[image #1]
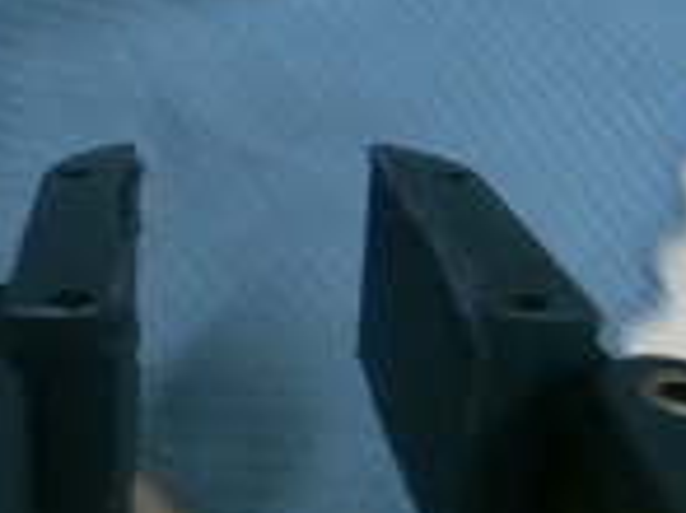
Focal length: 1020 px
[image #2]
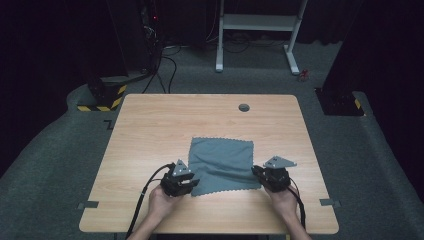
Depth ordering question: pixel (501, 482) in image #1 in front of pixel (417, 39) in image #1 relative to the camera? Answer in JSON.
{"value": true}
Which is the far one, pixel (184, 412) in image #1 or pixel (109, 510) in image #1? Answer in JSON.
{"value": "pixel (184, 412) in image #1"}
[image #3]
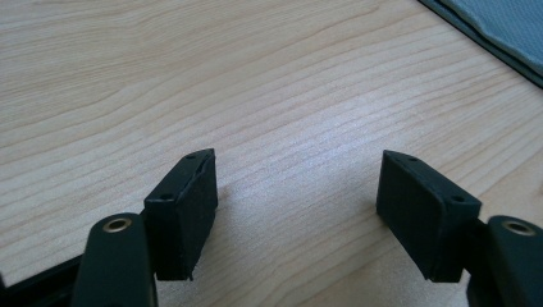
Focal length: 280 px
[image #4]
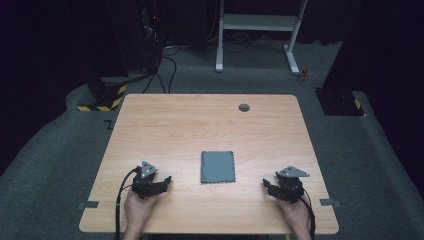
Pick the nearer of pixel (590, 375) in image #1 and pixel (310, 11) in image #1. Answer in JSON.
{"value": "pixel (590, 375) in image #1"}
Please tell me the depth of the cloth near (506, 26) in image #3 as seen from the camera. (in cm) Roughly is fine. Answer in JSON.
{"value_cm": 16}
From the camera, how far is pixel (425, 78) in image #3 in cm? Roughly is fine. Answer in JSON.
{"value_cm": 14}
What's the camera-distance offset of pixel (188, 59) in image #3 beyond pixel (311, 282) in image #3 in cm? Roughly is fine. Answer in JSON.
{"value_cm": 5}
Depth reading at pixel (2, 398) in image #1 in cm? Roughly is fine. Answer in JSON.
{"value_cm": 7}
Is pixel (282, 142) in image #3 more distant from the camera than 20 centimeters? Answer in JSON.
{"value": false}
